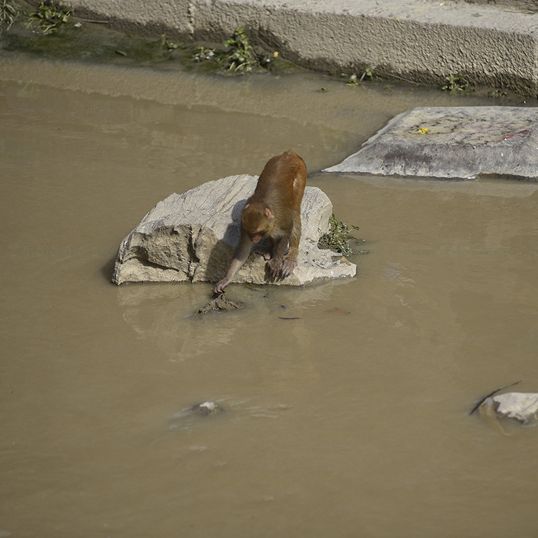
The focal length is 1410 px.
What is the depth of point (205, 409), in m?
7.15
